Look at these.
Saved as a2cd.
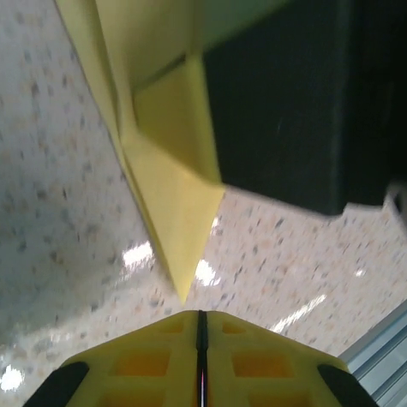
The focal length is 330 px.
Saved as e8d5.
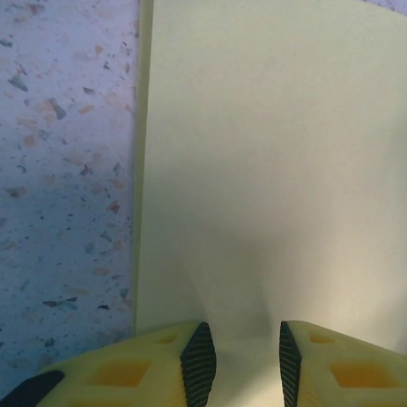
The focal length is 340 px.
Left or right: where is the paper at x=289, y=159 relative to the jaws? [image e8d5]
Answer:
right
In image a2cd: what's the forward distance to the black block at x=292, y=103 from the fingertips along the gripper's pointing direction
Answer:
1.3 cm
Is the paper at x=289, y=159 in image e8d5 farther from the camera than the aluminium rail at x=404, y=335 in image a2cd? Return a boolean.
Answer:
false
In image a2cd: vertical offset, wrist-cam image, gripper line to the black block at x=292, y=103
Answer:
5.9 cm up
